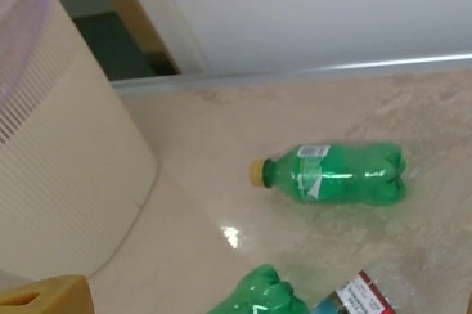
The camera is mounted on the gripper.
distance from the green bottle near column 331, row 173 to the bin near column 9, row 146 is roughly 0.295 meters
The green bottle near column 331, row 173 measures 0.057 meters across.
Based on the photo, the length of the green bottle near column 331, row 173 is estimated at 0.159 meters.
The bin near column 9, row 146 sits 0.451 meters from the camera.
